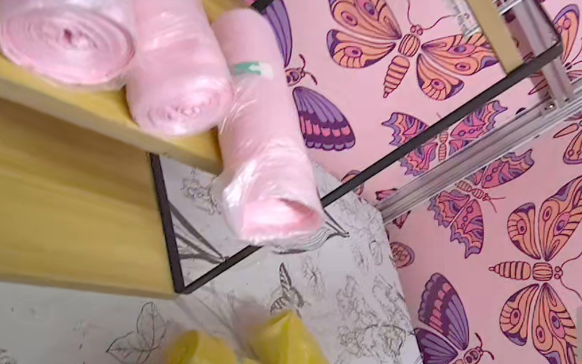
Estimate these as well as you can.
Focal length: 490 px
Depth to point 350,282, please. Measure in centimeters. Estimated at 77 cm.
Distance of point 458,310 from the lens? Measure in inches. Maybe 35 in.
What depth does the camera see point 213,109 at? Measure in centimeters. 27 cm from the camera.
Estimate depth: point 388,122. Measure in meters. Roughly 0.90 m from the viewpoint.
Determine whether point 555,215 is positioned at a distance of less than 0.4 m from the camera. No.
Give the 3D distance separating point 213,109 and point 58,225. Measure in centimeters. Around 20 cm, point to point.
